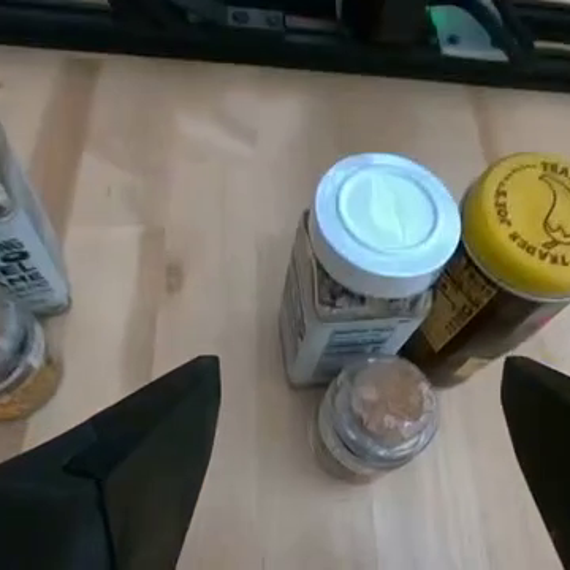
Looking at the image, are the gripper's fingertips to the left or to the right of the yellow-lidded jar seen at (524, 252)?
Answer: left
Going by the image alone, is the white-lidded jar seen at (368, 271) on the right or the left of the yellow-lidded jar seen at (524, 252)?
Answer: left
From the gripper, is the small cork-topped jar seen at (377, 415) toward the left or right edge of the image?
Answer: right
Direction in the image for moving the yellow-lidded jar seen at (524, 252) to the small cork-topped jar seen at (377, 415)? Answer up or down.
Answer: down
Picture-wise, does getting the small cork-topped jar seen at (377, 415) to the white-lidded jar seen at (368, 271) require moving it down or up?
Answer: up
